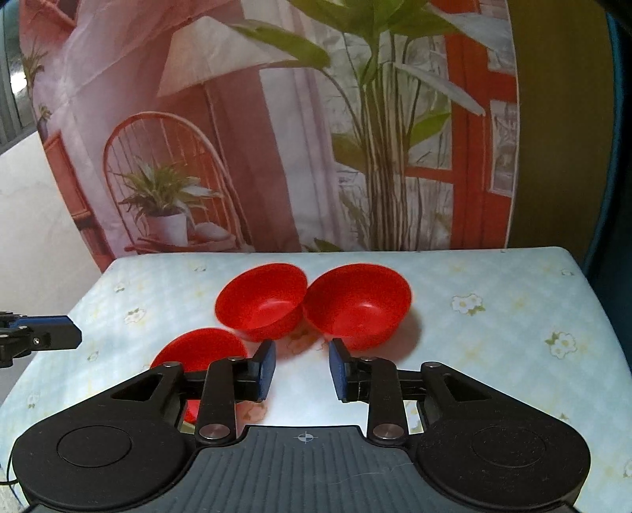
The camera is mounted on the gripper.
[request] Would the point at x=211, y=168 be more than 370 mm from the camera in this shot? True or false?
[reply] true
[request] Please tell me the depth of the point at x=195, y=337 as seen from the camera. I need it in mm.
[reply] 311
[request] closest to cam between the point at x=141, y=116 and the point at x=434, y=268?
[reply] point at x=434, y=268
[request] Please give distance of the point at x=202, y=438 from the point at x=526, y=197. I need it in mm.
[reply] 520
